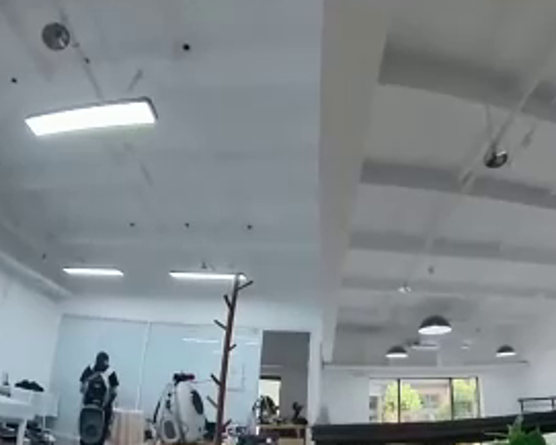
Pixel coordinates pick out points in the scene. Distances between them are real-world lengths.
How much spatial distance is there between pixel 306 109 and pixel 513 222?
3.43 metres

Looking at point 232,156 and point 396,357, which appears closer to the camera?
point 232,156

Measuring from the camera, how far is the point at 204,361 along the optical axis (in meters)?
5.19

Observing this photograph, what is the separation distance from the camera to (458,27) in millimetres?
2032

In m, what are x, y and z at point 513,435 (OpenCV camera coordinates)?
(0.484, 0.451, 0.423)

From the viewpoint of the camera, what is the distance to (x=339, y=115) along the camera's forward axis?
128.6cm

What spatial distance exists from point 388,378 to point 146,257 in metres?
5.40

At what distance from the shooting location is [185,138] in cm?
367.0

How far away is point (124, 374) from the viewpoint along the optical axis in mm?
5238

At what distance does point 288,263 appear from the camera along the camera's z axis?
19.458 ft

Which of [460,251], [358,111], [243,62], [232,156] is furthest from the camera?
[460,251]

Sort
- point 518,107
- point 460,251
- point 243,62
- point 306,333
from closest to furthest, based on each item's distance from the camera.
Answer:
point 518,107, point 243,62, point 460,251, point 306,333

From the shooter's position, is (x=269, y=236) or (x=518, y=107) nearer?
(x=518, y=107)

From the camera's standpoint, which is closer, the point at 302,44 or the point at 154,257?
the point at 302,44

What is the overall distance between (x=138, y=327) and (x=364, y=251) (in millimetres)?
4366

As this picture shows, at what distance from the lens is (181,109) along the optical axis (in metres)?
3.32

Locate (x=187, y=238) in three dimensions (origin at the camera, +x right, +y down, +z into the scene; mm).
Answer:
(-1587, 258, 5715)

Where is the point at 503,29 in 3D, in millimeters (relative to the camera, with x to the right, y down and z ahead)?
(1565, -1628, 1895)

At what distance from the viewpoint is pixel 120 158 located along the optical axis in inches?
159.97

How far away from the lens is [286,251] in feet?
18.80

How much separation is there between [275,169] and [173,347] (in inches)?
145.33

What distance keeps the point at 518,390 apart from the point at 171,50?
7829mm

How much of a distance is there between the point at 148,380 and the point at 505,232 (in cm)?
658.3
